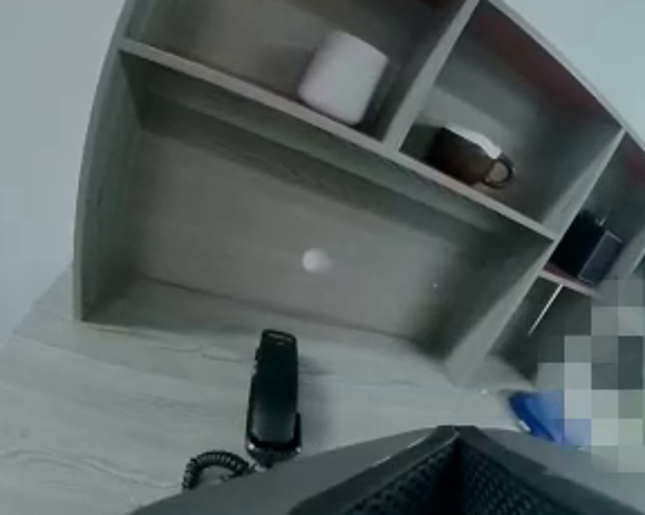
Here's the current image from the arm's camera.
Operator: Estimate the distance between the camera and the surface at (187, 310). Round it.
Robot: ~0.55 m
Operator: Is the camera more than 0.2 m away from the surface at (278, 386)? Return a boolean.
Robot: true
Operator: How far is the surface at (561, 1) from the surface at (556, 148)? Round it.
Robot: ~0.26 m
